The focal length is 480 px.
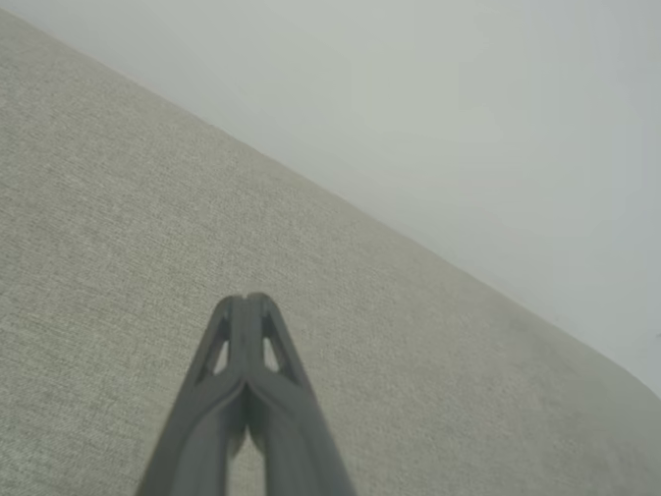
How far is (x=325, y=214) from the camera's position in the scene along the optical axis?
42.9cm

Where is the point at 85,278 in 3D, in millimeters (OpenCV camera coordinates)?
(-118, 14, 220)

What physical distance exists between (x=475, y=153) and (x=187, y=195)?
45.5cm

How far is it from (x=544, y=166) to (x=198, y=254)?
1.801ft

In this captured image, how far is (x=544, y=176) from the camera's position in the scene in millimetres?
692

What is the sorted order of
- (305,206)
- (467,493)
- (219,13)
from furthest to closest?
(219,13) > (305,206) > (467,493)

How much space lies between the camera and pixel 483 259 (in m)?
0.768

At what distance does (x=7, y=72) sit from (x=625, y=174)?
725 mm

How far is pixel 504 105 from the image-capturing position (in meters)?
0.632

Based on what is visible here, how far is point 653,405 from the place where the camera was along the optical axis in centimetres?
59.6

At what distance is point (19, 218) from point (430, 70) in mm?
504

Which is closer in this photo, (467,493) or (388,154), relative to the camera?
(467,493)

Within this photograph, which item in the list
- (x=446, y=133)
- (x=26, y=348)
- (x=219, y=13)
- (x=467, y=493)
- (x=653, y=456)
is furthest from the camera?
(x=446, y=133)

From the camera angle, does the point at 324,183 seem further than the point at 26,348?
Yes

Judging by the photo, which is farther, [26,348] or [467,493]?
[467,493]

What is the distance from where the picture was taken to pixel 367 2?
55.5cm

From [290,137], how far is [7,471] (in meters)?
0.540

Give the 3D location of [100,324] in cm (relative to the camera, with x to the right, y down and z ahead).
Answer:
(-10.4, 3.4, 20.8)

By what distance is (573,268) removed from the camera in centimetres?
78.6

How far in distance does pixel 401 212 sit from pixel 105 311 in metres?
0.543

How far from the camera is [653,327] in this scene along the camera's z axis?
0.869 meters

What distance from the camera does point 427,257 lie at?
495mm

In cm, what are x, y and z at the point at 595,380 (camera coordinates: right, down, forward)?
(27.4, 13.8, 53.0)
